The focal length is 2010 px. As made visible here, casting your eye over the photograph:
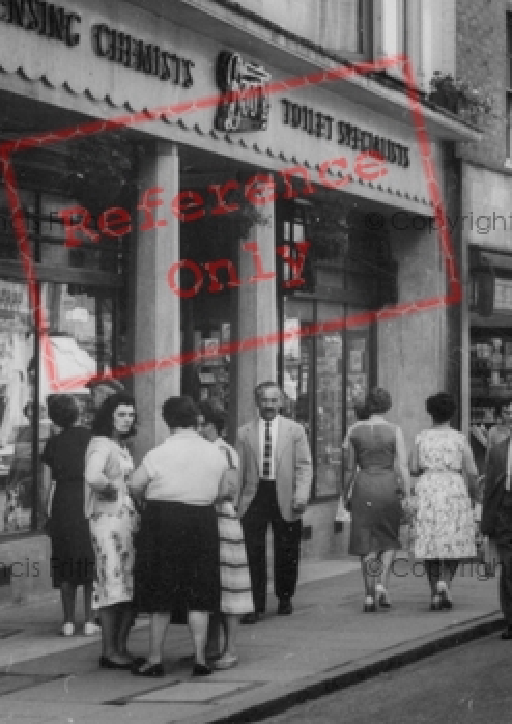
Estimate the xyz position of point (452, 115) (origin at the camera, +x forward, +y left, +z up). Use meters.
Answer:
(24.16, -2.38, 2.97)

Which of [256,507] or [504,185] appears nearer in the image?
[256,507]

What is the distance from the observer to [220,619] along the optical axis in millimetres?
12963

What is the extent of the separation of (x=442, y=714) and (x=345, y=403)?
11.9 meters

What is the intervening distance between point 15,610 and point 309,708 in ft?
14.3

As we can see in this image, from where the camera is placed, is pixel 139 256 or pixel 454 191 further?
pixel 454 191

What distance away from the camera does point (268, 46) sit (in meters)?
18.4

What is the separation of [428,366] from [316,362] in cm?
259

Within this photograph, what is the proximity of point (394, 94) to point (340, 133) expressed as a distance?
1137mm

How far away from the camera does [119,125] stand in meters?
15.9

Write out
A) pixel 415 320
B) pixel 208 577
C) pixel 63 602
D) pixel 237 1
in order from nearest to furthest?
1. pixel 208 577
2. pixel 63 602
3. pixel 237 1
4. pixel 415 320

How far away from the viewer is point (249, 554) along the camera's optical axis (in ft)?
52.2

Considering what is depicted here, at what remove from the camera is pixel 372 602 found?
54.1ft

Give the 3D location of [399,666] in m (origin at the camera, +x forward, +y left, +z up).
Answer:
(13.68, -0.96, -2.04)

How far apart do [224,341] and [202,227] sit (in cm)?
117

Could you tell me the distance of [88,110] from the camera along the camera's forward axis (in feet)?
49.5

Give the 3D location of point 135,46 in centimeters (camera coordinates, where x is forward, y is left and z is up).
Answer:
(1596, 96, 252)

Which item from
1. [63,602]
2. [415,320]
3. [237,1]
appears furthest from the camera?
[415,320]

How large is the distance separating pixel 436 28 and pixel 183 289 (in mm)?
7139

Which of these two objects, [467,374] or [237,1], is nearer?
[237,1]

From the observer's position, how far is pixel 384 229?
24.4 metres

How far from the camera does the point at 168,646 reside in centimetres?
1408

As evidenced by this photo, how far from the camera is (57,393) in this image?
16272mm
